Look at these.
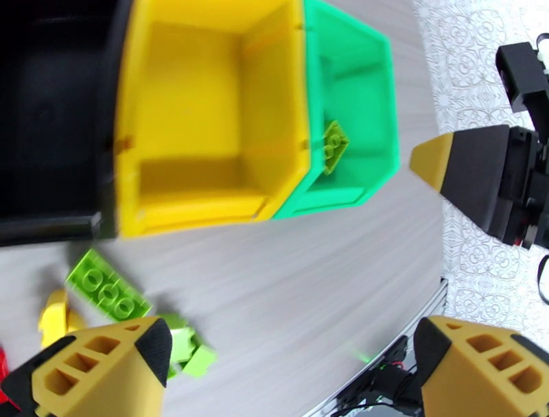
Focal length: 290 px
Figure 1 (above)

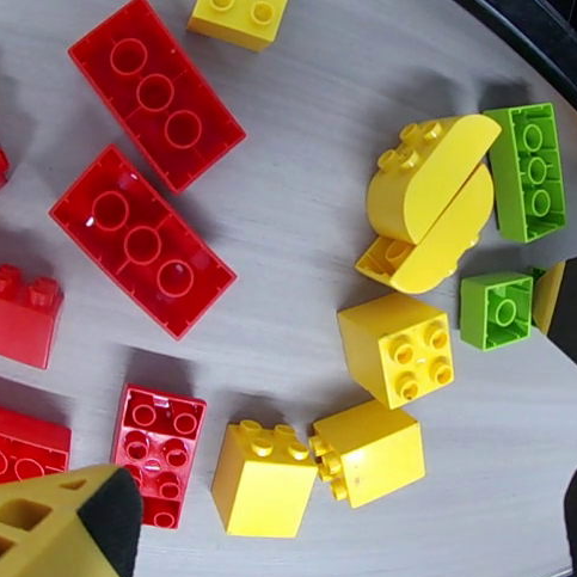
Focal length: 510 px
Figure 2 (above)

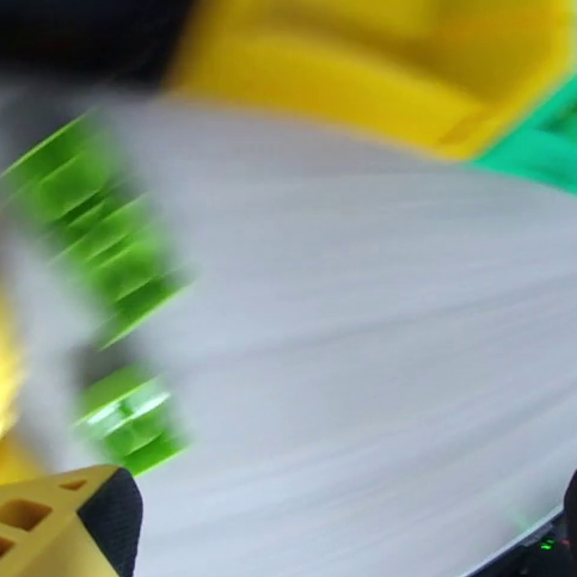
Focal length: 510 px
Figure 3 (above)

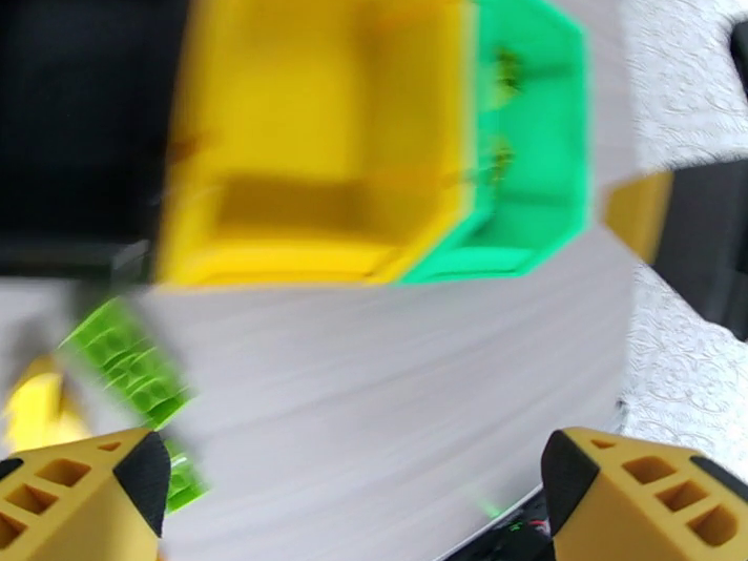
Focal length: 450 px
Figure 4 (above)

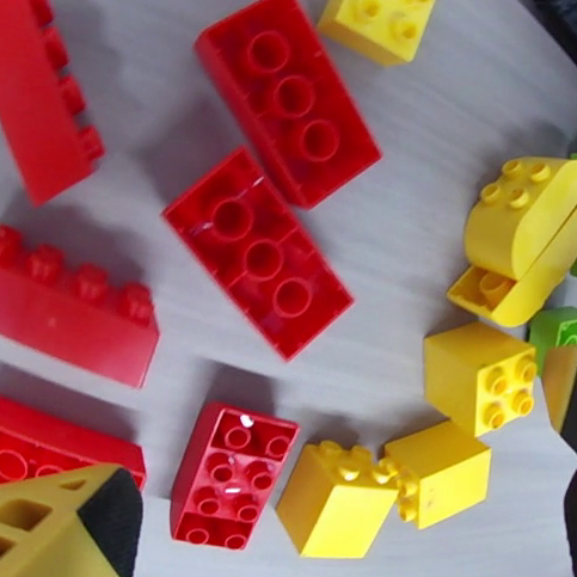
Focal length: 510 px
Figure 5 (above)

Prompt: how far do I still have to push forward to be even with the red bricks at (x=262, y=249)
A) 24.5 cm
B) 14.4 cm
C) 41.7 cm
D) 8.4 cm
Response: D

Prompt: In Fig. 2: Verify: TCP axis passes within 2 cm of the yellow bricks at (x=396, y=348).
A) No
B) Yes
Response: A

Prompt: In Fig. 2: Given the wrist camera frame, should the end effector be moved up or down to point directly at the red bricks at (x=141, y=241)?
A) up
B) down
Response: A

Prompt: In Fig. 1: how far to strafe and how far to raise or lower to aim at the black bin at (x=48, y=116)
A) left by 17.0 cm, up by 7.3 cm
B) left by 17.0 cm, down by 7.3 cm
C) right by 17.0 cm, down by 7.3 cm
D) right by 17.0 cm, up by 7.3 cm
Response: A

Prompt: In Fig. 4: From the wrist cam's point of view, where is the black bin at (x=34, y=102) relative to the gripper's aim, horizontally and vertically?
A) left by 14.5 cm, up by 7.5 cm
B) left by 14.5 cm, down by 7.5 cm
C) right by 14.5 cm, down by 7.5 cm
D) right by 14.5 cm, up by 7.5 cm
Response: A

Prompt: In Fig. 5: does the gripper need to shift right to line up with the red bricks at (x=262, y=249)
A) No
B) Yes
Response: A

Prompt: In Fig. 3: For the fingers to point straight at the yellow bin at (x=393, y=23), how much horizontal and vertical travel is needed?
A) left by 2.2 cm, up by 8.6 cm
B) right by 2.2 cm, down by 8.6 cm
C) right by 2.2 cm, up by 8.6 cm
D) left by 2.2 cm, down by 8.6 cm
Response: C

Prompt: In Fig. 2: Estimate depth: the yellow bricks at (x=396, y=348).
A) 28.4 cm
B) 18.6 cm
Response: B

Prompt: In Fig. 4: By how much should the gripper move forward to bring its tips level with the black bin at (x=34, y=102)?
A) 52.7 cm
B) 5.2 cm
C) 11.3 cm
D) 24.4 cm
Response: C

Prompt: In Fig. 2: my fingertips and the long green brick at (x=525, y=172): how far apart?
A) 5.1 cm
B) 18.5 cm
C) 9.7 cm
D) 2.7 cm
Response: B

